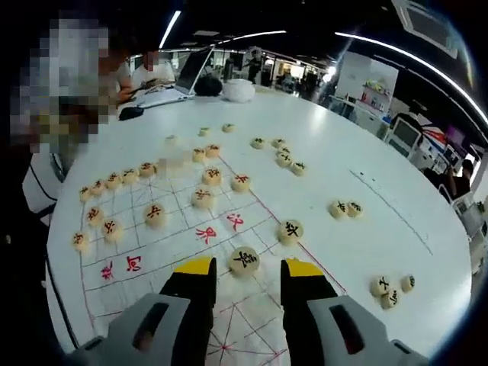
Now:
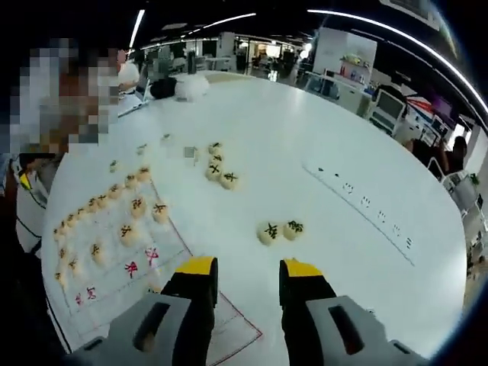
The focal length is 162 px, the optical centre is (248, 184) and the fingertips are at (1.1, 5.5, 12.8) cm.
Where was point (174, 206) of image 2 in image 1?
[254, 181]
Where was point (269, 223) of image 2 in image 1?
[338, 201]
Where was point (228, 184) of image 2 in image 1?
[299, 170]
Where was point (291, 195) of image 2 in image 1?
[346, 187]
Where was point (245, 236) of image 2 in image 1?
[320, 210]
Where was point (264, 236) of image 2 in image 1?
[336, 210]
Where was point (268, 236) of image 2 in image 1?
[340, 211]
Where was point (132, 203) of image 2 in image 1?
[206, 172]
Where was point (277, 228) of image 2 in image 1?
[344, 205]
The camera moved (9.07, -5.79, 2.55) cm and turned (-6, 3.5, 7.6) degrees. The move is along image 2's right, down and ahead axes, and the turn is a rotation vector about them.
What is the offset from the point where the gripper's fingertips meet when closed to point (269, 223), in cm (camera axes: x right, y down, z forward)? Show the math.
In image 1: (338, 201)
Lens distortion: too large to triangulate
Estimated depth ≈ 18.0 cm
Right of the camera ≈ 2.5 cm
Down from the camera ≈ 4.6 cm
From the fingertips = (right, down, depth) - fingertips = (2.5, 4.6, 18.0) - (1.1, 5.5, 12.8) = (1.4, -0.9, 5.2) cm
If I closed now, would that point be between the fingertips? no
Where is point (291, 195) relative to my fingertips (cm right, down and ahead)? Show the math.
In image 1: (346, 187)
Lens distortion: too large to triangulate
Estimated depth ≈ 22.6 cm
Right of the camera ≈ 6.3 cm
Down from the camera ≈ 1.7 cm
From the fingertips = (right, down, depth) - fingertips = (6.3, 1.7, 22.6) - (1.1, 5.5, 12.8) = (5.2, -3.8, 9.8) cm
If I closed now, would that point be between the fingertips? no
